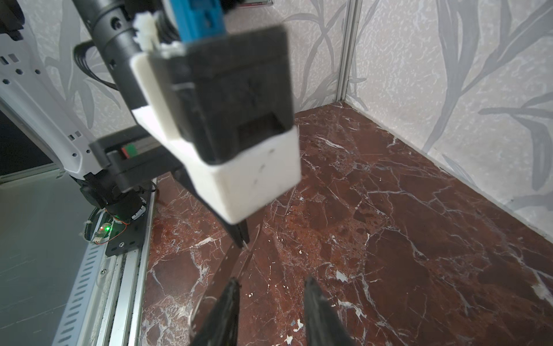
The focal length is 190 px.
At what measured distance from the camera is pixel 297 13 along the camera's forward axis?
2.024 feet

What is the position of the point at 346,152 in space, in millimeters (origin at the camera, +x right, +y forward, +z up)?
(223, 563, 59)

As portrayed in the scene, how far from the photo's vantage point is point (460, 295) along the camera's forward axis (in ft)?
0.994

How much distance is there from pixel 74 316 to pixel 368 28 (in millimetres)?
982

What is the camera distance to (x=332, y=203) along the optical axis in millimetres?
444

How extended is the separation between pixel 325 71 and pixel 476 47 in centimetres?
43.3

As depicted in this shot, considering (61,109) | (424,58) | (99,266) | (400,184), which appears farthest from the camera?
(424,58)

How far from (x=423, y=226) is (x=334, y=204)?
172mm

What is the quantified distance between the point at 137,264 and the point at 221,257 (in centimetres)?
17.1

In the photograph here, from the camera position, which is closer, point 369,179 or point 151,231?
point 151,231

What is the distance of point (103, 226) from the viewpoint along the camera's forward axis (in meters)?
0.448

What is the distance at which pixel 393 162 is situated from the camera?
1.698ft

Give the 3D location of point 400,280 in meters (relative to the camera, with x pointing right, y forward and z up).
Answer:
(0.219, 0.324, -0.166)

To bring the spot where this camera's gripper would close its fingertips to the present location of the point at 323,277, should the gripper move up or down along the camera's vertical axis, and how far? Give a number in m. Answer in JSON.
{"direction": "down", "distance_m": 0.117}

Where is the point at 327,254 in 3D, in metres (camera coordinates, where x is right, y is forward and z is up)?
(0.109, 0.366, -0.141)

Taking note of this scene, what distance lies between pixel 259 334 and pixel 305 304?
27.0cm

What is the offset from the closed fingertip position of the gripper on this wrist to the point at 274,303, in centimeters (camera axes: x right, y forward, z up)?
(0.9, 22.4, -14.7)

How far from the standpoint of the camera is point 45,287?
1.210 ft

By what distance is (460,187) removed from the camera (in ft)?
1.451

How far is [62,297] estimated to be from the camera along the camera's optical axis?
355mm

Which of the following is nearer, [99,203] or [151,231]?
[99,203]

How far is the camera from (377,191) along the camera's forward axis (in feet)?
1.496

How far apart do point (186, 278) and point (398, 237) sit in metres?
0.407

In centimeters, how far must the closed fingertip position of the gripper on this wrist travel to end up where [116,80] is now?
14.2

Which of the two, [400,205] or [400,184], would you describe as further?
[400,184]

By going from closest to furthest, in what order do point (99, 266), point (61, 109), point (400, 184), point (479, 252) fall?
point (61, 109), point (479, 252), point (99, 266), point (400, 184)

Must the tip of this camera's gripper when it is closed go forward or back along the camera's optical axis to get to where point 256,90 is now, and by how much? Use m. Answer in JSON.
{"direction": "back", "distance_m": 0.048}
